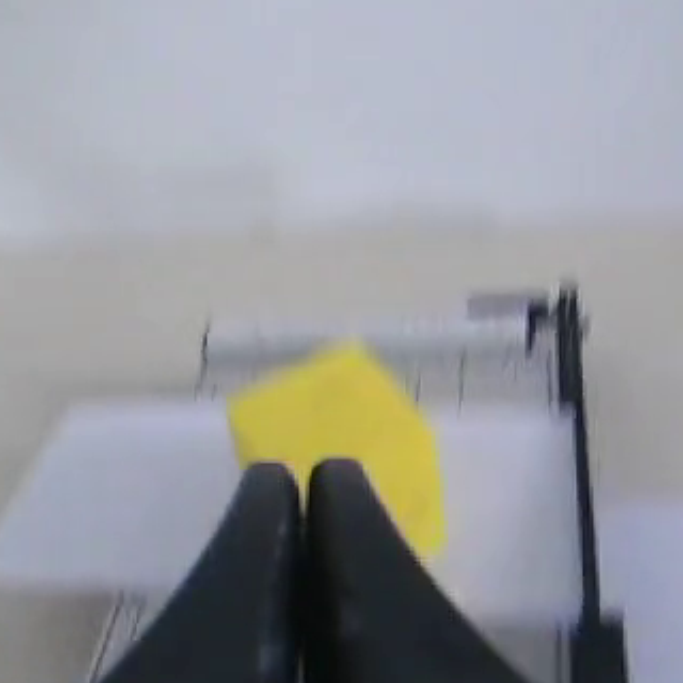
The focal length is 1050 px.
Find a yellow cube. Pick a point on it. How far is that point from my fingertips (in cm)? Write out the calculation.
Where the fingertips would meet: pixel (304, 535), depth ≈ 12.0 cm
Yellow cube: pixel (338, 404), depth ≈ 40.4 cm
Ahead = object depth − fingertip depth = 40.4 − 12.0 = 28.4 cm
Right of the fingertips ≈ 1.2 cm
Down from the fingertips ≈ 2.5 cm
Straight-line distance = √(ahead² + right² + down²) = √(28.4² + 1.2² + 2.5²) = 28.5 cm
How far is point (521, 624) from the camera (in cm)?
38.3
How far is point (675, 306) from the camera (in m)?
0.574
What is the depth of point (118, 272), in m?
0.710
